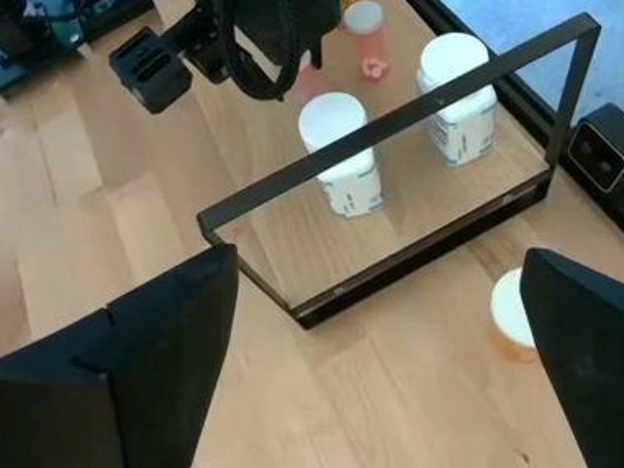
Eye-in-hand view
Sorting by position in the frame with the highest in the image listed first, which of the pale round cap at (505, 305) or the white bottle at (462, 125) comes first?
the white bottle

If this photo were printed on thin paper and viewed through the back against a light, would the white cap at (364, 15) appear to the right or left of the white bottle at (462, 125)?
right

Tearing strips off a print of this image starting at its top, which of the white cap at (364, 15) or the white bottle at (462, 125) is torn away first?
the white cap

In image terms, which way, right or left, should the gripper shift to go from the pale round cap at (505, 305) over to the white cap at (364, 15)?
left

